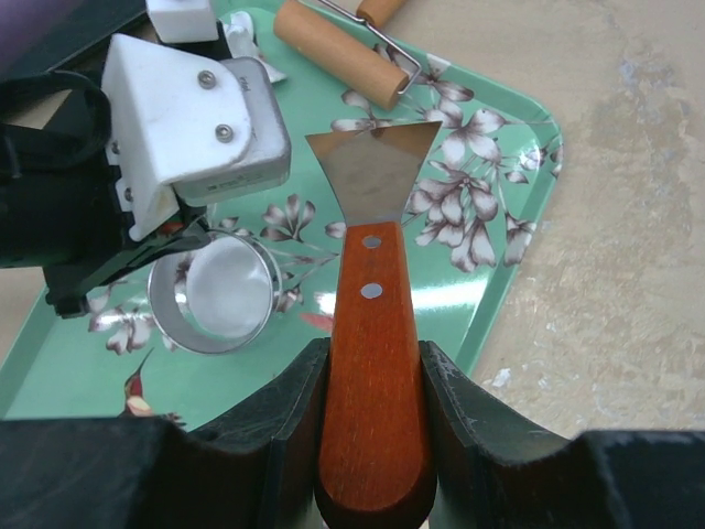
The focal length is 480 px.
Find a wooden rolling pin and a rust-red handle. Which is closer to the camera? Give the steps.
Wooden rolling pin: at (304, 30), depth: about 34.6 cm
Rust-red handle: at (376, 485), depth: about 9.4 cm
Depths: 9.4 < 34.6
Closer to the camera: rust-red handle
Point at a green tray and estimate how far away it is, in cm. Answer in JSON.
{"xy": [71, 375], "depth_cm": 35.5}
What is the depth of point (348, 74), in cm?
34.9
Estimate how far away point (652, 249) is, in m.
0.357
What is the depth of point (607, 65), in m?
0.373
